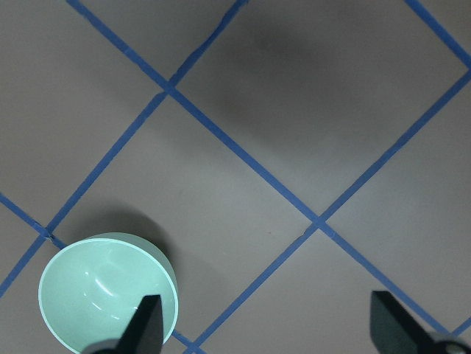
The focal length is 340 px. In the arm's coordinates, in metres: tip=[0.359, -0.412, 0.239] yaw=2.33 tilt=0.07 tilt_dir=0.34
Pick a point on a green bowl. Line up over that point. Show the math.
Green bowl: at (93, 284)
Where the gripper would land: (255, 191)
Offset right in the picture ≈ -0.195 m
Offset up in the picture ≈ -0.108 m
Picture right, in the arm's axes = (cos(yaw), sin(yaw)) = (cos(2.33), sin(2.33)) = (-0.688, 0.725)
Picture up, in the arm's axes = (-sin(yaw), cos(yaw)) = (-0.725, -0.688)
Move = offset right · picture right + offset up · picture up = -0.195 · (-0.688, 0.725) + (-0.108) · (-0.725, -0.688) = (0.212, -0.067) m
Target = tip + move = (0.359, -0.412) + (0.212, -0.067) = (0.571, -0.479) m
Length of the move = √(0.212² + (-0.067)²) = 0.222 m
Lined up before moving (within 0.02 m)? 0.222 ≥ 0.02, so no
